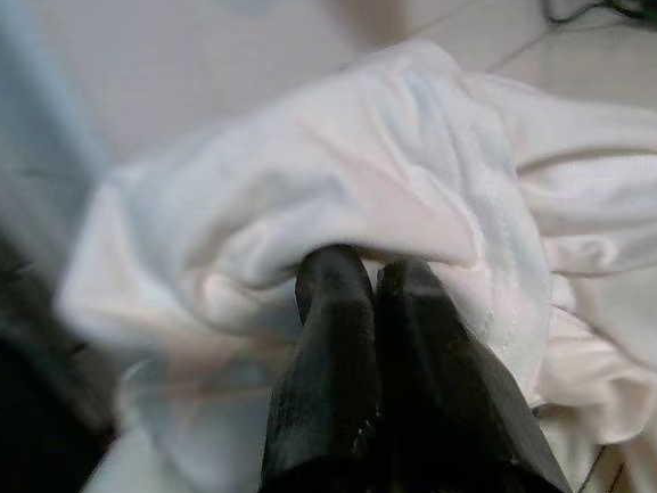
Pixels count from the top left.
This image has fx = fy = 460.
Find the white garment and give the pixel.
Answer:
(351, 173)
